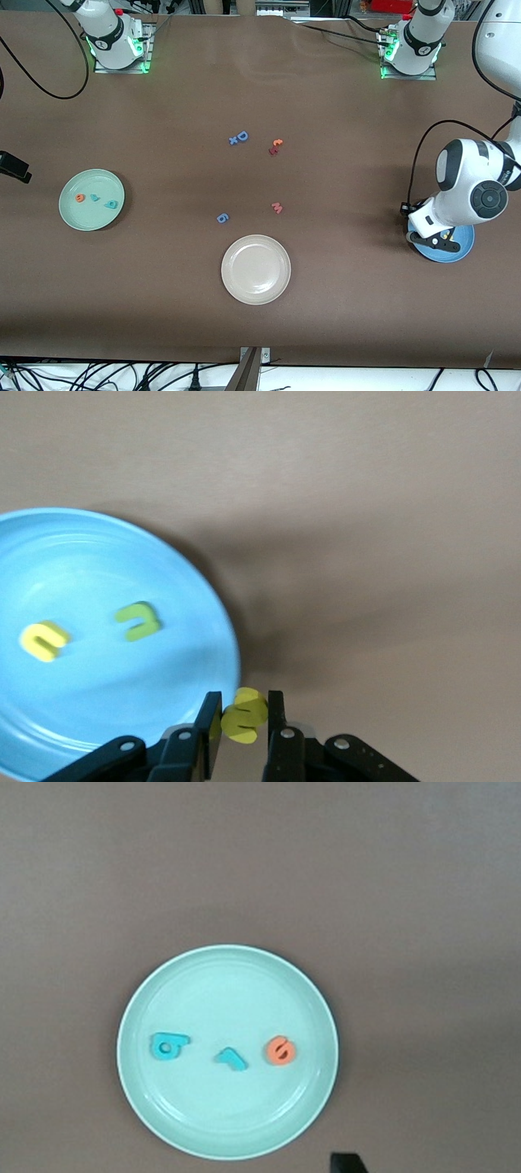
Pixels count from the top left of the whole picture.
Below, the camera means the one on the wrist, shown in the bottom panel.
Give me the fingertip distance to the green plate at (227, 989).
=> 0.365 meters
